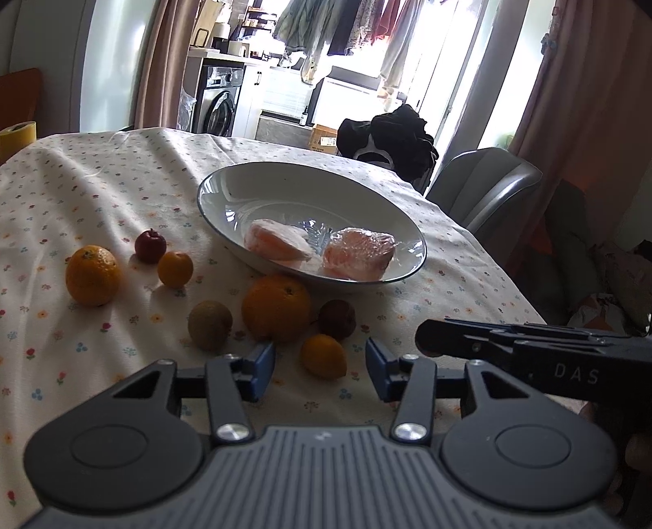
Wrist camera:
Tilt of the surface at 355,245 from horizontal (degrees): 38 degrees
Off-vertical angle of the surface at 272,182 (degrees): 51 degrees
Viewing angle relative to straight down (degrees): 56 degrees
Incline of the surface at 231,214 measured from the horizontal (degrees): 29 degrees
